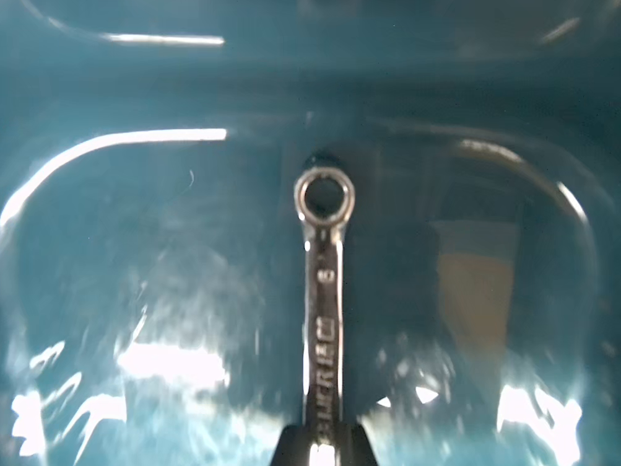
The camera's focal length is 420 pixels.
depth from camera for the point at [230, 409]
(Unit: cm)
The camera is 10.0 centimeters from the point at [230, 409].
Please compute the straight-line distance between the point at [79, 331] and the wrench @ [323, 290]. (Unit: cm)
I get 5.3 centimeters.
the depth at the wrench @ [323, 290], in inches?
3.5 inches.
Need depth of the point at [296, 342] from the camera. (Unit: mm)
Estimated at 95 millimeters.
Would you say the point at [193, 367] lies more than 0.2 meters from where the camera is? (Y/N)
N
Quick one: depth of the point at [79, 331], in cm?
Depth: 9.2 centimeters.
